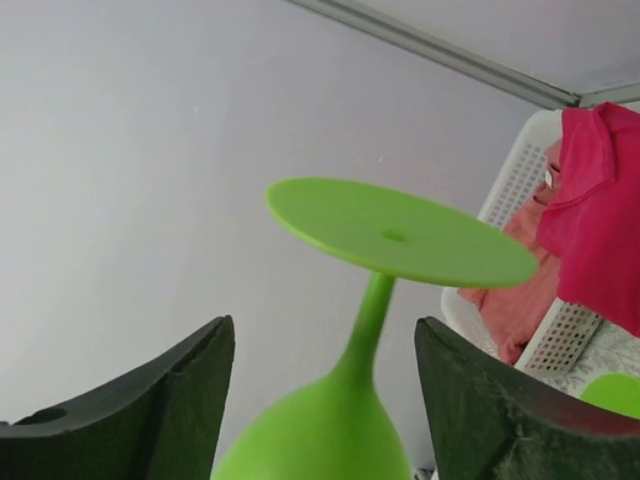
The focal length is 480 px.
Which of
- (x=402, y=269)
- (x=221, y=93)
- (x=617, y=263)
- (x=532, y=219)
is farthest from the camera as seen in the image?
(x=221, y=93)

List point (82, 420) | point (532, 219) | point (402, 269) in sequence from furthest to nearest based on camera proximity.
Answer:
1. point (532, 219)
2. point (402, 269)
3. point (82, 420)

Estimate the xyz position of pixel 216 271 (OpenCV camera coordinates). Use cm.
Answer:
(-17.0, 5.3, 79.5)

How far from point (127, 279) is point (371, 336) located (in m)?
0.71

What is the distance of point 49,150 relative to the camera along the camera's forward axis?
723 millimetres

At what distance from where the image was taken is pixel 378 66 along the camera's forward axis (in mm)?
783

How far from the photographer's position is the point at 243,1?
0.73 m

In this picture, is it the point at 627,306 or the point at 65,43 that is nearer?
the point at 627,306

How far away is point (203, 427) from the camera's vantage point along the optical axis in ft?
0.35

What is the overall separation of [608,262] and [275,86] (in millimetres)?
527

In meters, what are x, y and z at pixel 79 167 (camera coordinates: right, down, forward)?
(-0.364, -0.109, 0.734)

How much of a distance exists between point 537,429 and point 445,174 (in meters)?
0.81

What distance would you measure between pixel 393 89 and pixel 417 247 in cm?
72.6

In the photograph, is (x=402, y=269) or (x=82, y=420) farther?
(x=402, y=269)

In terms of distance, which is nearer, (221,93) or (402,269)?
(402,269)

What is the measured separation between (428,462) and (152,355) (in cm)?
56.3

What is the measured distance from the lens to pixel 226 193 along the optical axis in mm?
776

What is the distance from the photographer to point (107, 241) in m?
0.76

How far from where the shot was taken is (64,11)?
2.284ft

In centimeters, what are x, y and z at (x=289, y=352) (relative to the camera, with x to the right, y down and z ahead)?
(-5.4, 19.9, 84.0)

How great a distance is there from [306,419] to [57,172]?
718 millimetres

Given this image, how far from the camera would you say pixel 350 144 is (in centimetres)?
79.7

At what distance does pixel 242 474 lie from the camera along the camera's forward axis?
0.496 ft
